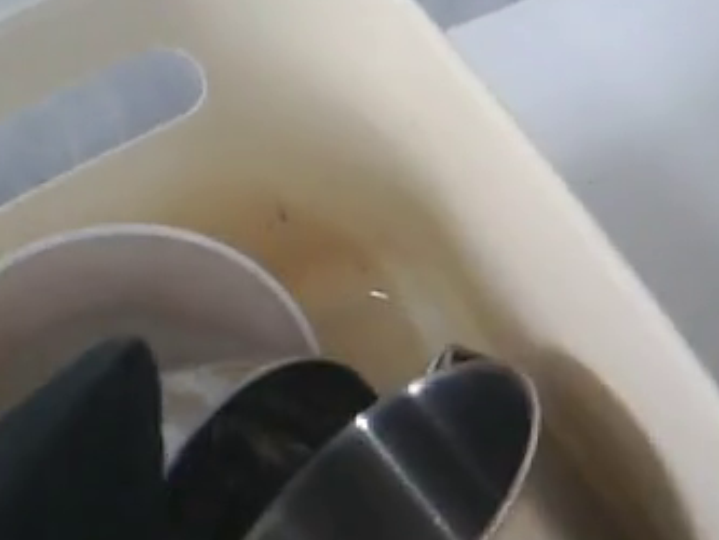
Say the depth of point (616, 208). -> 14.9 in
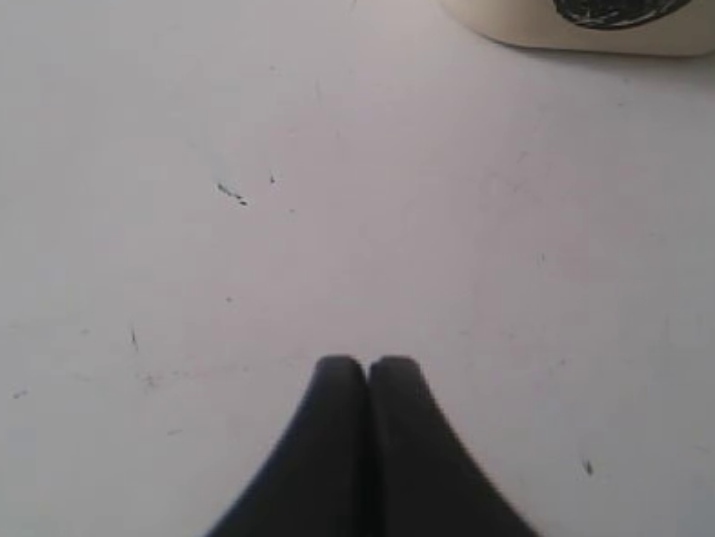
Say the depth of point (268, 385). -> 10.6 in
